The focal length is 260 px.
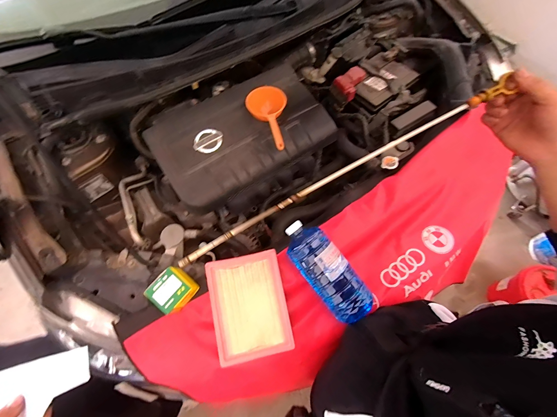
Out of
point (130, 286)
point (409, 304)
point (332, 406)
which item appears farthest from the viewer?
point (130, 286)

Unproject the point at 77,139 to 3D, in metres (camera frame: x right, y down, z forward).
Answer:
(-0.574, -0.197, 0.737)

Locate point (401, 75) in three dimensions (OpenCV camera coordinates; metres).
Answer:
(0.397, -0.429, 0.833)

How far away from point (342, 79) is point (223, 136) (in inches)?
16.39

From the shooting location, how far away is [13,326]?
5.238ft

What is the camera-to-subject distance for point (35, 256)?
1.929 feet

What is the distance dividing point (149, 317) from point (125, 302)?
66 mm

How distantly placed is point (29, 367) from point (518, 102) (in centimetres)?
79.2

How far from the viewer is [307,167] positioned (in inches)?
32.34

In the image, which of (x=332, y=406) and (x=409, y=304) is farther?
(x=409, y=304)

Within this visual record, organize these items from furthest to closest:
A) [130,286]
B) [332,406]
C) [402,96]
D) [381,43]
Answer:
[381,43], [402,96], [130,286], [332,406]

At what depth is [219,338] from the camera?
1.852 feet

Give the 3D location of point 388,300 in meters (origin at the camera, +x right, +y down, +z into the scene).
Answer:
(0.287, 0.240, 0.673)

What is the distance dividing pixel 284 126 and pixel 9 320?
2085mm

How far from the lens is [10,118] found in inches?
28.67

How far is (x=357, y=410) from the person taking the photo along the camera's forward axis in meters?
0.416

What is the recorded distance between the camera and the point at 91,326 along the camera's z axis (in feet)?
1.869

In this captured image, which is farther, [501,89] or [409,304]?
[409,304]

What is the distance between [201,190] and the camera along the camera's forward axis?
26.50 inches

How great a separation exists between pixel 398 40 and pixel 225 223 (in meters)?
0.889

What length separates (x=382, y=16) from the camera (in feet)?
3.118

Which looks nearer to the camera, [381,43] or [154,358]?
[154,358]

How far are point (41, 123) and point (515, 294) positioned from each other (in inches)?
78.91
